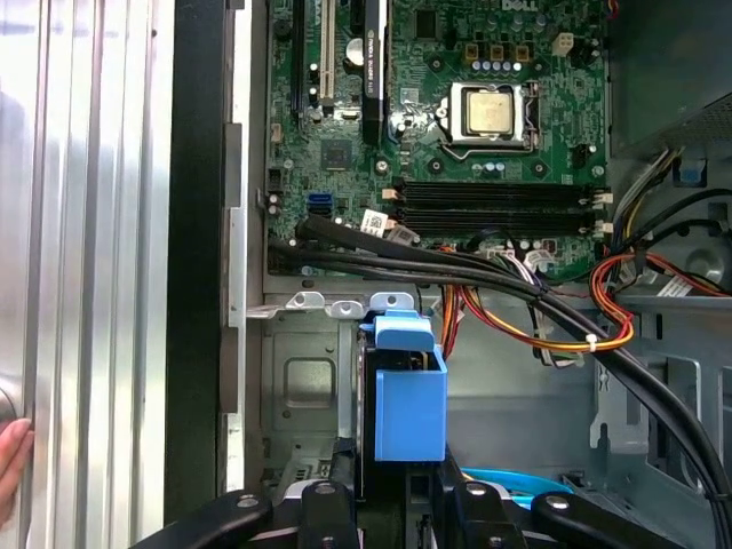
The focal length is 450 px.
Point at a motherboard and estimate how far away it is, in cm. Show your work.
Location: (436, 122)
Edge pixels: (269, 138), (604, 138)
Apparent size = 604 - 269 = 335 px
Physical size ≈ 24.2 cm
Depth = focal length × physical size / apparent size = 450 × 24.2 / 335 = 32.5 cm
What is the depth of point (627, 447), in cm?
27.8
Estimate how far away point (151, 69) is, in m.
0.337
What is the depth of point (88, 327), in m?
0.330
